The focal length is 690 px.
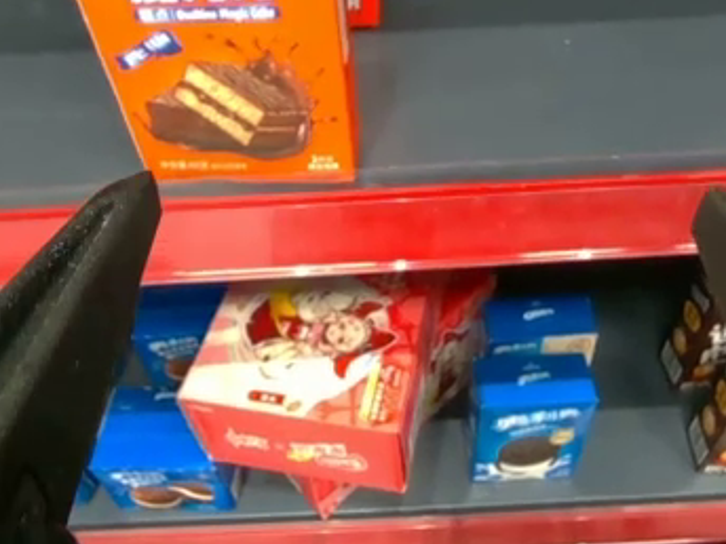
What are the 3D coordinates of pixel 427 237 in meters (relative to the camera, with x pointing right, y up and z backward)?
(0.029, 0.015, -0.327)

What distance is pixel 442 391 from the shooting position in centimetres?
68.2

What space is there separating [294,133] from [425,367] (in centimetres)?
26.4

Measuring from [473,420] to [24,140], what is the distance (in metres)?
0.406

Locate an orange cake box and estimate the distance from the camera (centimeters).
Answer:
[203, 1], 25.8 centimeters

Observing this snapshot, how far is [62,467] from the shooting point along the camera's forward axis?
9.3cm

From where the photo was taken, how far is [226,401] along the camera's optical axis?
46.4cm

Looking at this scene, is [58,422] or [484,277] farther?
[484,277]

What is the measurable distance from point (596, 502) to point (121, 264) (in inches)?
24.40

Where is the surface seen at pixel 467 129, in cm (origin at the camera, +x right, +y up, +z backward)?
(5.0, 6.8, -34.1)

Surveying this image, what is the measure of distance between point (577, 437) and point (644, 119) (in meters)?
0.339

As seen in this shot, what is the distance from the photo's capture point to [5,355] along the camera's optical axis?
0.090 metres

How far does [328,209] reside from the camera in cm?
32.0

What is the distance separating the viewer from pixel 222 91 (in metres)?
0.288

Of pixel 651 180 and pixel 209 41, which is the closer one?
pixel 209 41

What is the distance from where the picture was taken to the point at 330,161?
0.315 meters

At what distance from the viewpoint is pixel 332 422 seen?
1.469 feet

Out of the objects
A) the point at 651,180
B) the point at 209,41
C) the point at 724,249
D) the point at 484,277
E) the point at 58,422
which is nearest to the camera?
the point at 58,422
